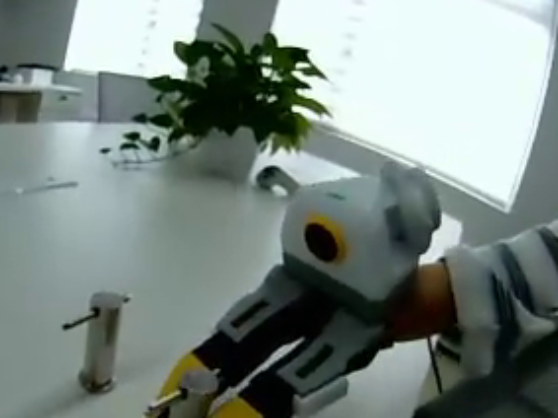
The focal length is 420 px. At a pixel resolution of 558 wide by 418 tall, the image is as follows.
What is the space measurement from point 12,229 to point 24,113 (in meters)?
3.199

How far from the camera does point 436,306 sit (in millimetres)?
271

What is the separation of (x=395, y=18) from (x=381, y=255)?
8.637 feet

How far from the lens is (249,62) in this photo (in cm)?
95.2

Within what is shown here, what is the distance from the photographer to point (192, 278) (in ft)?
1.400

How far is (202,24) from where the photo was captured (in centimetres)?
298.6

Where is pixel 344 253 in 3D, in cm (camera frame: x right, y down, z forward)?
(3.4, 2.2, 21.7)

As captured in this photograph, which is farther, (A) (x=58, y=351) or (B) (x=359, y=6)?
(B) (x=359, y=6)

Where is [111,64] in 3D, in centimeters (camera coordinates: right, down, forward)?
(-146.1, -143.8, 356.8)

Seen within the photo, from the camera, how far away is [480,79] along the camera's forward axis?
87.46 inches

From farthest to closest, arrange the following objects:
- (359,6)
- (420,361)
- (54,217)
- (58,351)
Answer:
1. (359,6)
2. (54,217)
3. (420,361)
4. (58,351)

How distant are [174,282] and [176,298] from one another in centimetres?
3.2

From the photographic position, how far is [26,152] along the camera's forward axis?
752 mm

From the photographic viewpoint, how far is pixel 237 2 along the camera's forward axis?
2.828m

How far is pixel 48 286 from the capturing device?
1.059ft

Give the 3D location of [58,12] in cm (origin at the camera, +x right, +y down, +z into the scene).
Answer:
(-222.3, -235.9, 386.3)

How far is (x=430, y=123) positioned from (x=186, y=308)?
235.5cm

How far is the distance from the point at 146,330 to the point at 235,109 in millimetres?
679

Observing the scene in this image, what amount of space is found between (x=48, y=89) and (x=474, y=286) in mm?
3345

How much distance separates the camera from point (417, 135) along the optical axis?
2435 millimetres

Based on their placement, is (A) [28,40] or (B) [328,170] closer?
(B) [328,170]

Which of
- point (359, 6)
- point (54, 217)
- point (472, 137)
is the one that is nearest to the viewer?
point (54, 217)

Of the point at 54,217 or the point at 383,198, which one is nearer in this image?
the point at 383,198
